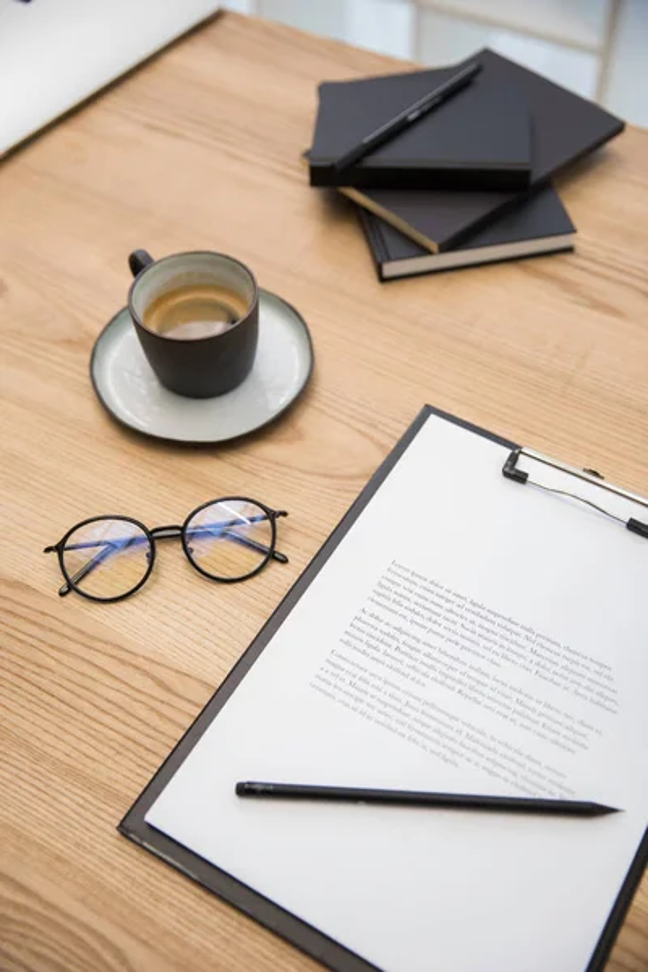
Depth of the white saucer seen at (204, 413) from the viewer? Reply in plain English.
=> It's about 84.7 centimeters away.
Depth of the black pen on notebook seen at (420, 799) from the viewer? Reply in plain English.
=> It's about 70.1 centimeters away.
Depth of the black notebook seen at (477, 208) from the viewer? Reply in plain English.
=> It's about 91.9 centimeters away.
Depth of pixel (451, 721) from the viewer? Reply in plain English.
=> It's about 72.7 centimeters away.
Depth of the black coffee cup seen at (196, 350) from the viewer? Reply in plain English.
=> It's about 80.7 centimeters away.
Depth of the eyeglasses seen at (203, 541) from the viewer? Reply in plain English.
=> It's about 80.0 centimeters away.
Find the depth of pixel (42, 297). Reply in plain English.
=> Maybe 92.9 centimeters.
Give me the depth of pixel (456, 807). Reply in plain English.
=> Approximately 70.1 centimeters.
